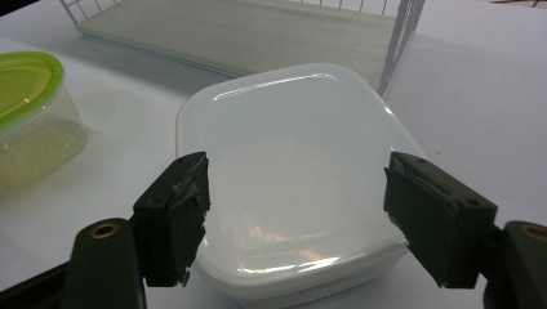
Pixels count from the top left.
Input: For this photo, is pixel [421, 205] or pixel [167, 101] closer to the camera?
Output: pixel [421, 205]
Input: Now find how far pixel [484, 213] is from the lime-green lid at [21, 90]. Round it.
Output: 0.27 meters
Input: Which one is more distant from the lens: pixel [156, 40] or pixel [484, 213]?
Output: pixel [156, 40]
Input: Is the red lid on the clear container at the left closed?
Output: The lid is green, not red.
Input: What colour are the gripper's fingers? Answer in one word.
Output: Black
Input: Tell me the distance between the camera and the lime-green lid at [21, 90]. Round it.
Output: 0.20 meters
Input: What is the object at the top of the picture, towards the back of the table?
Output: It is a rack with thin wire sides and a flat, pale base.
